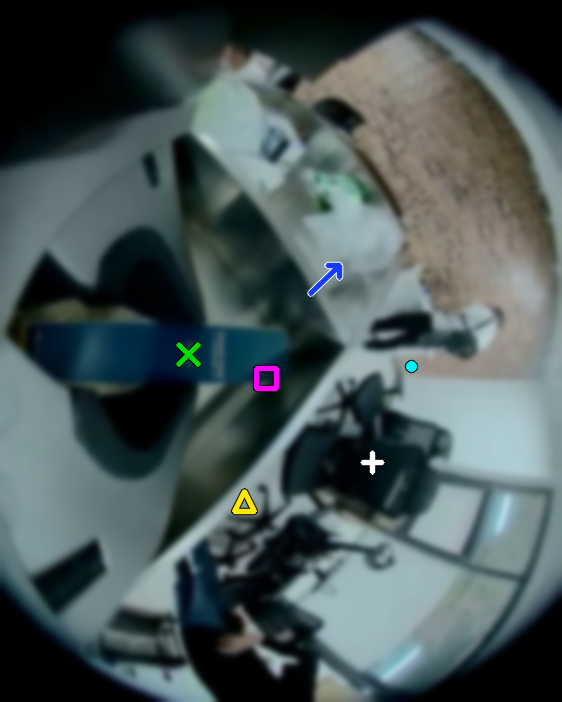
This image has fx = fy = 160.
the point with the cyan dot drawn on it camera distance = 234 centimetres
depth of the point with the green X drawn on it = 10 centimetres
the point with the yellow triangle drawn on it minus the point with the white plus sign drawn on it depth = 25 centimetres
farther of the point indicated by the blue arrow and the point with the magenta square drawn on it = the point indicated by the blue arrow
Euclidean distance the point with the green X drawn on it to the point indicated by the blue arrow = 23 centimetres
